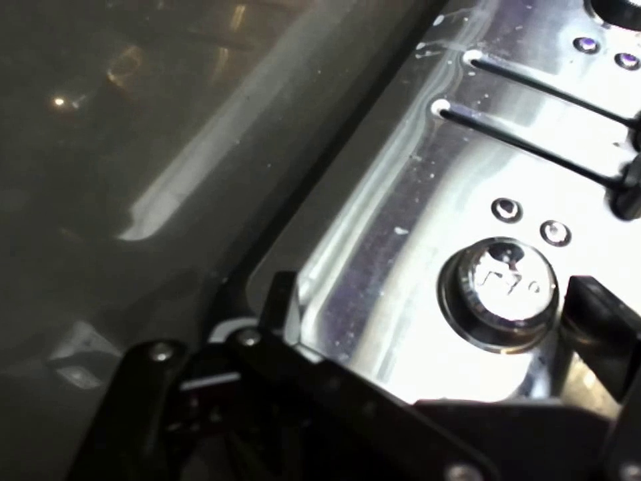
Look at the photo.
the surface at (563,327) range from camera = 0.158 m.
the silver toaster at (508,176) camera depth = 0.193 m.
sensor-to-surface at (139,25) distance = 0.124 m.
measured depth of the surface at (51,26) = 0.106 m.
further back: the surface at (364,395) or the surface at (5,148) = The surface at (5,148).
